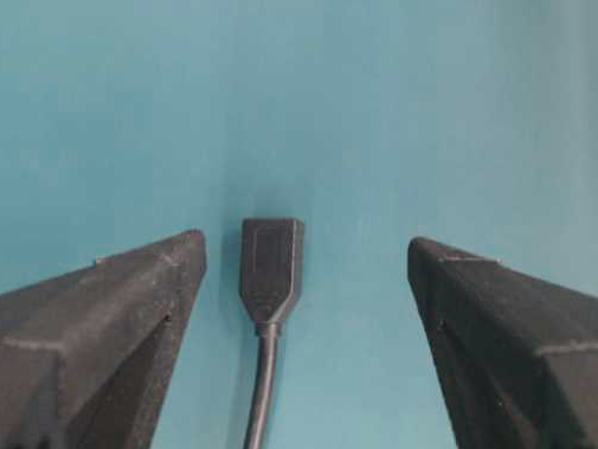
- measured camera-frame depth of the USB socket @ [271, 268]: 22.4 cm.
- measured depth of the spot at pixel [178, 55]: 24.4 cm.
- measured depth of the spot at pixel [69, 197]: 23.9 cm.
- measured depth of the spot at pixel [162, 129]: 24.1 cm.
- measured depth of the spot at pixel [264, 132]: 24.0 cm.
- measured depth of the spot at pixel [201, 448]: 22.9 cm.
